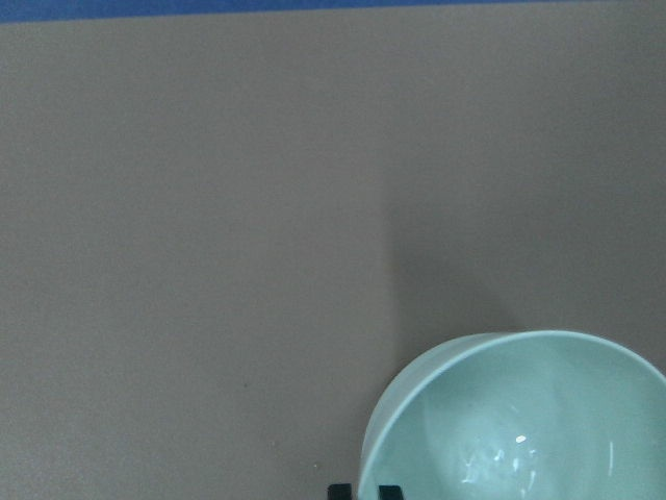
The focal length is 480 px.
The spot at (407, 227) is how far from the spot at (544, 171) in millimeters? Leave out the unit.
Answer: 63
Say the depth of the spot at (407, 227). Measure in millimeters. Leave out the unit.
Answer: 199
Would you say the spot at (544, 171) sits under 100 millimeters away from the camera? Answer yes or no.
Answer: No.
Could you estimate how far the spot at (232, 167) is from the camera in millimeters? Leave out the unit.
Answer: 192
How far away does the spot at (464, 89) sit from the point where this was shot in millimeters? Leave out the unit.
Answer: 198
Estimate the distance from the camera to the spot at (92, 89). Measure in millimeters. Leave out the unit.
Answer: 186
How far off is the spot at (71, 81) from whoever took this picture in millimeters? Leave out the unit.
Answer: 185
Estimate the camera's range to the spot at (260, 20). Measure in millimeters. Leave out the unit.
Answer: 190
